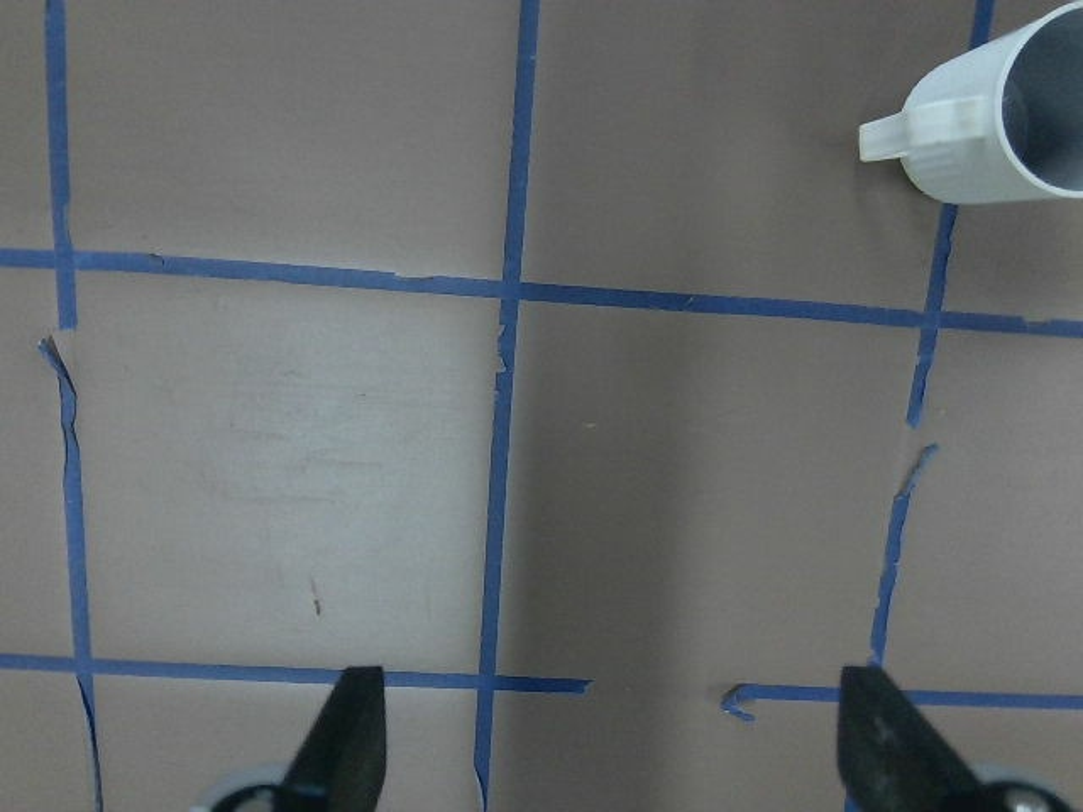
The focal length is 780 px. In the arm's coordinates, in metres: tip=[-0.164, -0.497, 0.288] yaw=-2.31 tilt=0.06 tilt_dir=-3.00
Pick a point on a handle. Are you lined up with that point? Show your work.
Handle: at (956, 119)
Spot straight below the gripper: (546, 431)
Error right in the picture ≈ 0.181 m
Error up in the picture ≈ 0.152 m
Picture right, in the arm's axes = (cos(yaw), sin(yaw)) = (cos(-2.31), sin(-2.31)) = (-0.674, -0.739)
Picture up, in the arm's axes = (-sin(yaw), cos(yaw)) = (0.739, -0.674)
Move = error right · picture right + error up · picture up = 0.181 · (-0.674, -0.739) + 0.152 · (0.739, -0.674) = (-0.010, -0.236) m
Goal = tip + move = (-0.164, -0.497) + (-0.010, -0.236) = (-0.174, -0.733) m
Distance to move = √((-0.010)² + (-0.236)²) = 0.236 m
Lined up (within 0.02 m)? 0.236 ≥ 0.02, so no
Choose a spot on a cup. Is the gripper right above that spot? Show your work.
Cup: at (987, 131)
Spot straight below the gripper: (546, 431)
Error right in the picture ≈ 0.192 m
Error up in the picture ≈ 0.145 m
Picture right, in the arm's axes = (cos(yaw), sin(yaw)) = (cos(-2.31), sin(-2.31)) = (-0.674, -0.739)
Picture up, in the arm's axes = (-sin(yaw), cos(yaw)) = (0.739, -0.674)
Move = error right · picture right + error up · picture up = 0.192 · (-0.674, -0.739) + 0.145 · (0.739, -0.674) = (-0.022, -0.240) m
Goal = tip + move = (-0.164, -0.497) + (-0.022, -0.240) = (-0.186, -0.737) m
Distance to move = √((-0.022)² + (-0.240)²) = 0.241 m
Lined up (within 0.02 m)? 0.241 ≥ 0.02, so no
